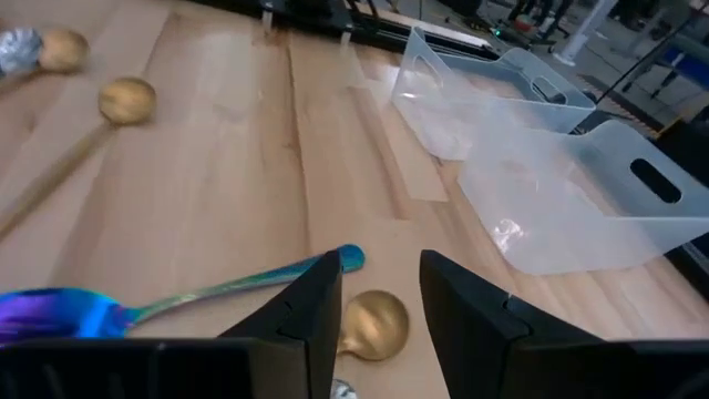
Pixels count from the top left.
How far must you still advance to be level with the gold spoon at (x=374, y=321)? 7.3 cm
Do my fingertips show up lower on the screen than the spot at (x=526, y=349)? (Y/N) N
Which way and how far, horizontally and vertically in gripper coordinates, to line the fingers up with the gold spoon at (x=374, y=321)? right 0.2 cm / down 8.1 cm
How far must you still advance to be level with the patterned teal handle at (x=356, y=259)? 12.1 cm
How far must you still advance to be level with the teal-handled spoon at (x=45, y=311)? 2.8 cm
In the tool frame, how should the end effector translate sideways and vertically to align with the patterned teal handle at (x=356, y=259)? left 0.9 cm / down 6.9 cm
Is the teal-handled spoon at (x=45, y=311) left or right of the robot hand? left
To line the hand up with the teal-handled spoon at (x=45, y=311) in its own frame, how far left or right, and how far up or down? left 14.0 cm / down 4.1 cm
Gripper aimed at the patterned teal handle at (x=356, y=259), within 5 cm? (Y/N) N
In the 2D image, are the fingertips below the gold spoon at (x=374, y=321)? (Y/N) N
